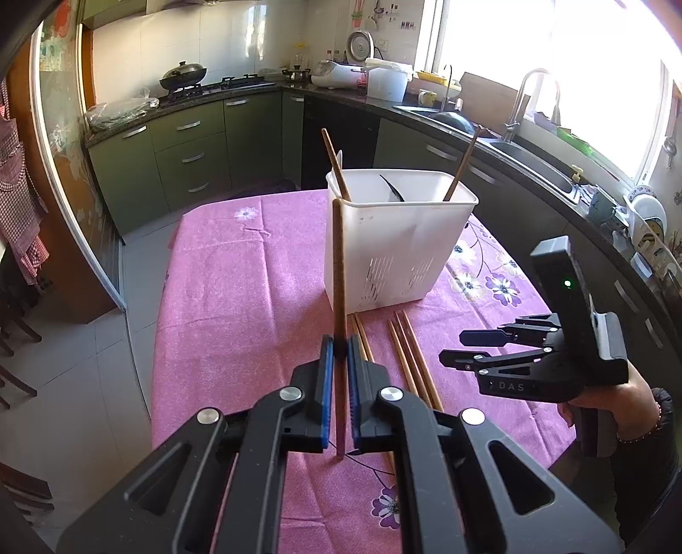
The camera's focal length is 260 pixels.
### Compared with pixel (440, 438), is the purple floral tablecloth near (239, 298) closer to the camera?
No

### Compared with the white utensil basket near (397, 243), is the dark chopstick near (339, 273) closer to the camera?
Yes

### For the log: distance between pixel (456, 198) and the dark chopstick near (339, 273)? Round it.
20 cm

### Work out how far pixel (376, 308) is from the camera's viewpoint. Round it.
32 cm

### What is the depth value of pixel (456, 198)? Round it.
25 cm

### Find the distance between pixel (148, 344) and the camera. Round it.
95 cm

